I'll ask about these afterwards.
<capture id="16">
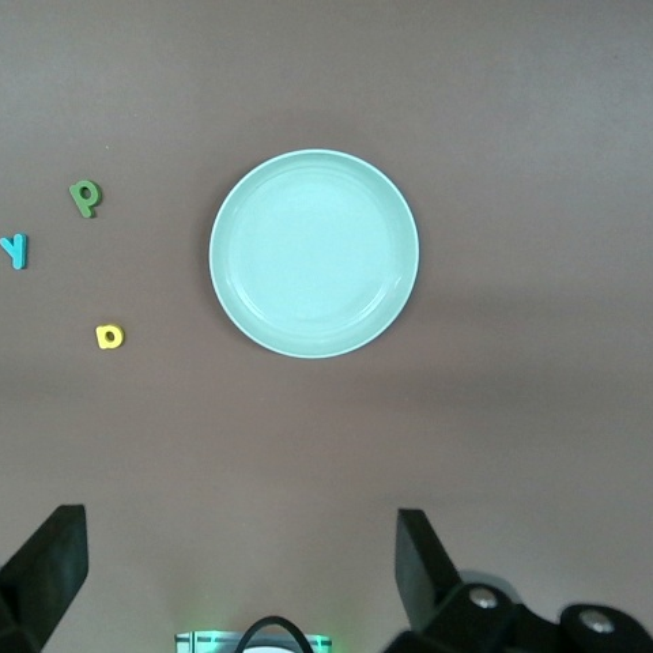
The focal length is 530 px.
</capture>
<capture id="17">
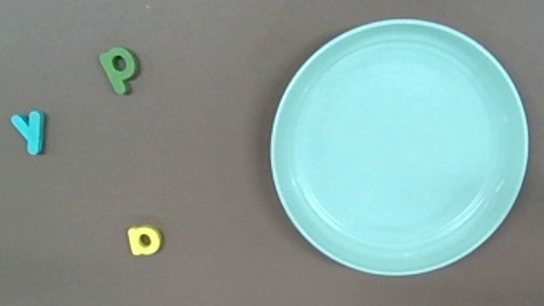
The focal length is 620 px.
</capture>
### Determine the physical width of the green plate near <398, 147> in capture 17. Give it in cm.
19.8

